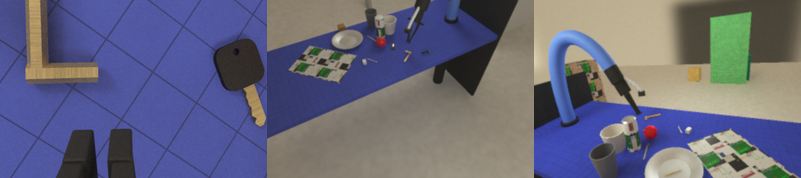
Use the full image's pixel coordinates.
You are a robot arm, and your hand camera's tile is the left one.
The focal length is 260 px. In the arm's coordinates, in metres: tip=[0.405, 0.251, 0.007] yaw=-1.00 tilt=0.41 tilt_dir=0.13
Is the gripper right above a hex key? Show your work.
Hex key: at (40, 42)
Spot straight below the gripper: (96, 127)
Gap right in the picture ~ -0.025 m
Gap up in the picture ~ 0.043 m
Picture right, in the arm's axes = (cos(yaw), sin(yaw)) = (cos(-1.00), sin(-1.00)) = (0.540, -0.841)
Picture up, in the arm's axes = (-sin(yaw), cos(yaw)) = (0.841, 0.540)
Move = gap right * picture right + gap up * picture up = -0.025 * (0.540, -0.841) + 0.043 * (0.841, 0.540) = (0.023, 0.044) m
New position = tip + move = (0.405, 0.251) + (0.023, 0.044) = (0.428, 0.295) m
Length of the move = sqrt(0.023**2 + 0.044**2) = 0.050 m
Lined up (within 0.02 m)? 0.050 >= 0.02, so no
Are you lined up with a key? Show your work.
Key: at (242, 73)
Spot straight below the gripper: (96, 127)
Gap right in the picture ~ 0.081 m
Gap up in the picture ~ 0.026 m
Picture right, in the arm's axes = (cos(yaw), sin(yaw)) = (cos(-1.00), sin(-1.00)) = (0.540, -0.841)
Picture up, in the arm's axes = (-sin(yaw), cos(yaw)) = (0.841, 0.540)
Move = gap right * picture right + gap up * picture up = 0.081 * (0.540, -0.841) + 0.026 * (0.841, 0.540) = (0.066, -0.054) m
New position = tip + move = (0.405, 0.251) + (0.066, -0.054) = (0.471, 0.197) m
Length of the move = sqrt(0.066**2 + (-0.054)**2) = 0.085 m
Lined up (within 0.02 m)? 0.085 >= 0.02, so no
